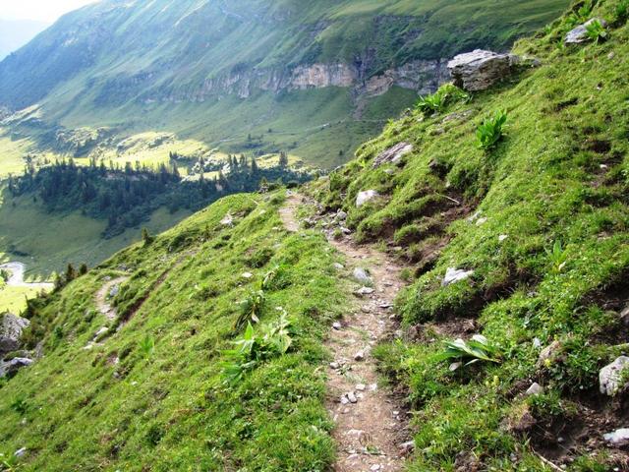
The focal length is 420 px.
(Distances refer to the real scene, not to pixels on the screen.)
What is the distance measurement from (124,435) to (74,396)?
35.6ft

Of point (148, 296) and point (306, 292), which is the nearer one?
point (306, 292)

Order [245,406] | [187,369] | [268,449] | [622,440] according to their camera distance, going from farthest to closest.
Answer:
[187,369] → [245,406] → [268,449] → [622,440]

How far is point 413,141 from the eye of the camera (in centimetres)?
2817

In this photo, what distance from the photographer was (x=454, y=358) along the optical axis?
1045cm

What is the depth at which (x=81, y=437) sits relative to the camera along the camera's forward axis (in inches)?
708

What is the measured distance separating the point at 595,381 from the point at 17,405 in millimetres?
33270

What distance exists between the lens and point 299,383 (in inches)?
452

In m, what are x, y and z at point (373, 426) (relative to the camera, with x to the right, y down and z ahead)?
(1.44, 4.59, 10.12)

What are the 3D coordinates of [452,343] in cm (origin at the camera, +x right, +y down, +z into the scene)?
(339, 264, 1028)

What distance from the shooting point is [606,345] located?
8.20 metres

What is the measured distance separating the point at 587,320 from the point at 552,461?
122 inches

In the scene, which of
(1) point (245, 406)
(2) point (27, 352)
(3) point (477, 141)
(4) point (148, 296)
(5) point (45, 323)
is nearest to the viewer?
(1) point (245, 406)

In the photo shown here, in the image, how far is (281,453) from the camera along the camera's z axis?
9.49 metres

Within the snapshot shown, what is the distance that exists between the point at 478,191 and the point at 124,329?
79.6 feet

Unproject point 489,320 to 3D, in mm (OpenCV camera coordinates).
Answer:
(4646, 2225, 11102)

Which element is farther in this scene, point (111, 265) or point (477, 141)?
point (111, 265)

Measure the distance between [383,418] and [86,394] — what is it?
19.1 m

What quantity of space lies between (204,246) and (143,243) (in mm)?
31557

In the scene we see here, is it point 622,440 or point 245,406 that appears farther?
point 245,406

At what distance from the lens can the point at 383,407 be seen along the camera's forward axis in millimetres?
10625

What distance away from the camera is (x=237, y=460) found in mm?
10227

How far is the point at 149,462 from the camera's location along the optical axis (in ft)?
40.6
